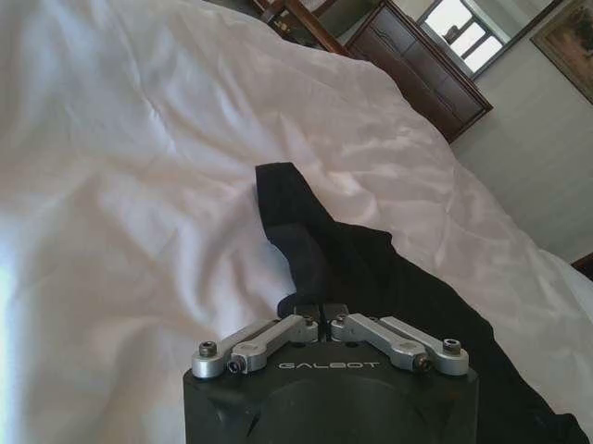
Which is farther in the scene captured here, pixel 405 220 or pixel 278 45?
pixel 278 45

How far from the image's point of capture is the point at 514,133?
3057mm

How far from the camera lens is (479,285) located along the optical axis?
57.6 centimetres

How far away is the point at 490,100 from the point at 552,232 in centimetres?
128.8

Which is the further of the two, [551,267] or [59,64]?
[551,267]

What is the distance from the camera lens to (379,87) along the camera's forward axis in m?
1.216

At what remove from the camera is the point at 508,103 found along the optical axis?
3001 millimetres

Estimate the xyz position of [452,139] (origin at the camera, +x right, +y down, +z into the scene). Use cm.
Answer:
(120.0, -68.4, 283.6)

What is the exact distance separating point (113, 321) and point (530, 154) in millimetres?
3603

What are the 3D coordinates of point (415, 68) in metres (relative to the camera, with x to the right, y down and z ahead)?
(0.889, -1.202, 2.762)

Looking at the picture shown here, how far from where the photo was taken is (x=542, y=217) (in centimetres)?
318.8

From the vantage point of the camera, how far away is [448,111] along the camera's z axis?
109.15 inches

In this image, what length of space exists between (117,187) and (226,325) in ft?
0.365

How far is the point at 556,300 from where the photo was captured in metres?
0.894

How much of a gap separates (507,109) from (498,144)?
0.291m

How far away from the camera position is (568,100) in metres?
2.851

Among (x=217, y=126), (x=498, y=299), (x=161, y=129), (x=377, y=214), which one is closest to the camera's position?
(x=161, y=129)

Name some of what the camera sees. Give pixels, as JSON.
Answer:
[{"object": "black fabric", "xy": [371, 277]}]
